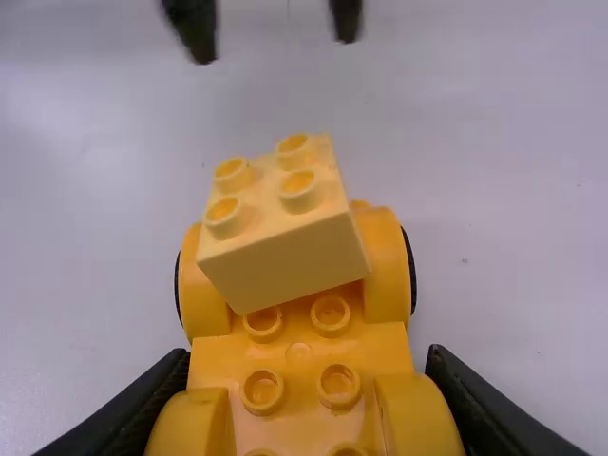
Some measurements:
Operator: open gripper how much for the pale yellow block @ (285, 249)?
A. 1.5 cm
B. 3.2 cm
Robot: B
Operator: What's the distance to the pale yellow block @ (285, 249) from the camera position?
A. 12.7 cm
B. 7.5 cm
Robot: B
